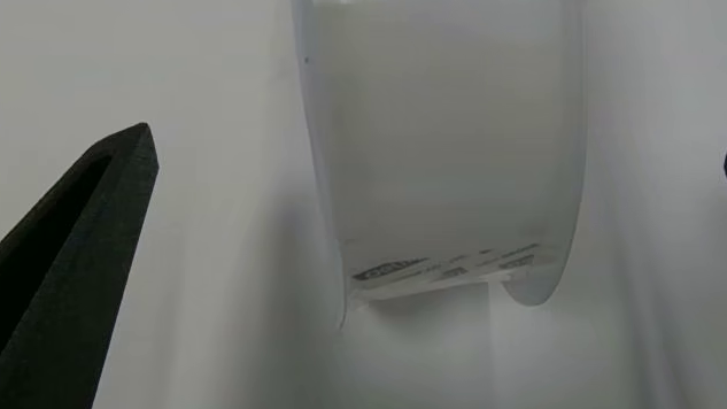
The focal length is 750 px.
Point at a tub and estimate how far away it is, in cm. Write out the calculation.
Location: (437, 48)
Endpoints: (298, 42), (584, 17)
Size in the image = sqrt((584 - 298)^2 + (42 - 17)^2) = 287 px
Actual size: about 3.6 cm
Depth = focal length * actual size / size in the image = 750 * 3.6 / 287 = 9.4 cm
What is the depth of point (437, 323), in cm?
17.2
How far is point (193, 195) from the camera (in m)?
0.187
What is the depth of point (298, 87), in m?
0.205
